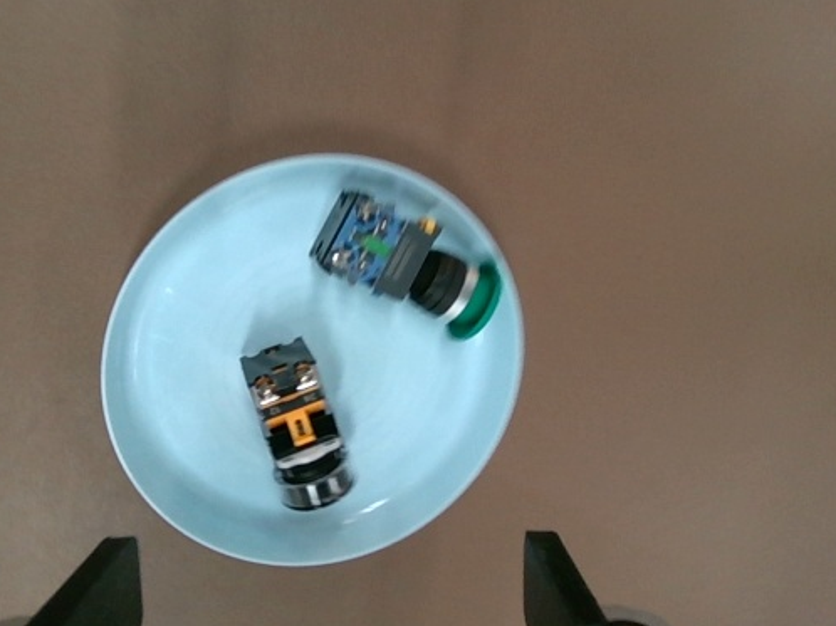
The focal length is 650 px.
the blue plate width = 19 cm
